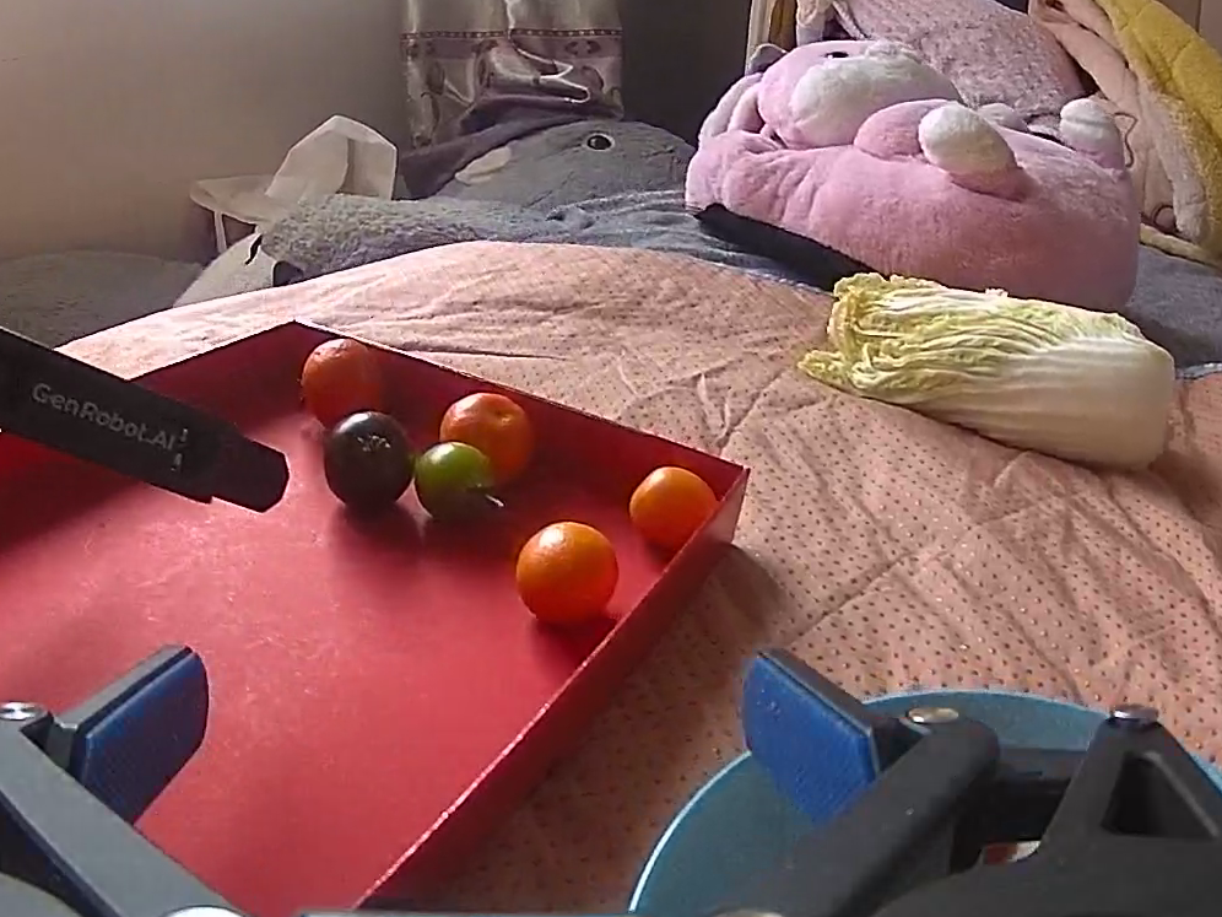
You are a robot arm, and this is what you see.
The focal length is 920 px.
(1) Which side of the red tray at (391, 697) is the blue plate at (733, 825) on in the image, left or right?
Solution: Right.
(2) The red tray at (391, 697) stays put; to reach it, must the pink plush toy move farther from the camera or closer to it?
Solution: Closer.
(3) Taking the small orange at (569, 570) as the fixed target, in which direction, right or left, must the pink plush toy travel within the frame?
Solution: Left.
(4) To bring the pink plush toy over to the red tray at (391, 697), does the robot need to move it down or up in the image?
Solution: Down.
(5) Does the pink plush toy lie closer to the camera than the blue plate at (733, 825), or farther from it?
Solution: Farther.
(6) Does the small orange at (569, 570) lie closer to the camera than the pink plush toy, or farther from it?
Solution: Closer.
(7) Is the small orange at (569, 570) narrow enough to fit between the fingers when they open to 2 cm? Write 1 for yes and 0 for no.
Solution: 0
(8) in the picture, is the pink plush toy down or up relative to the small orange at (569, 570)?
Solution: Up.
